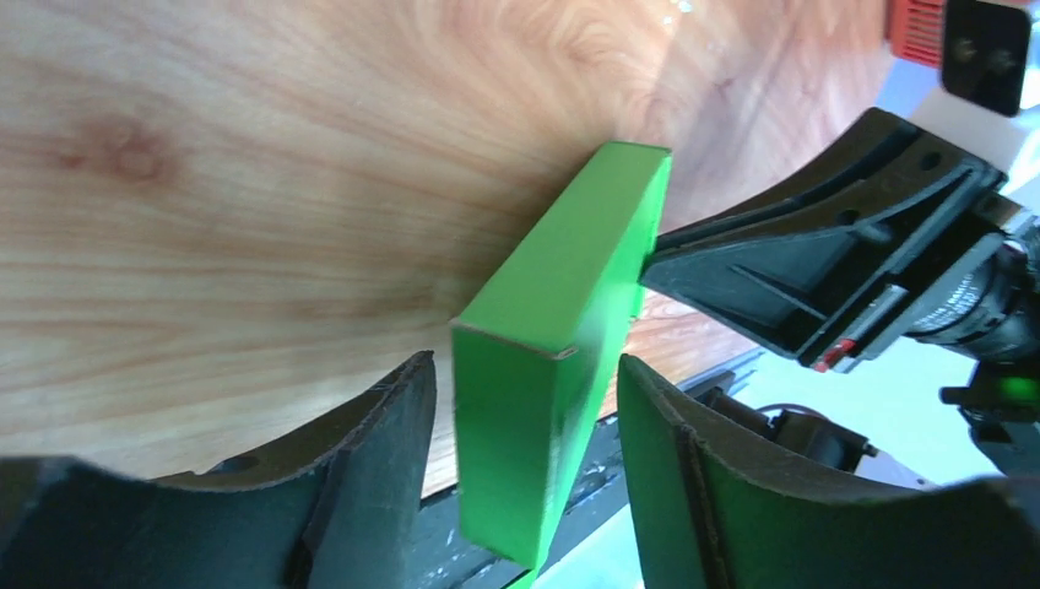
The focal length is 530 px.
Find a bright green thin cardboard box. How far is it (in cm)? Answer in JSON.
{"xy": [540, 330], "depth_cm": 10.7}
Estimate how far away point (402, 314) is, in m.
0.155
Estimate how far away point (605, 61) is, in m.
0.181
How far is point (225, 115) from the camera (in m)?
0.097
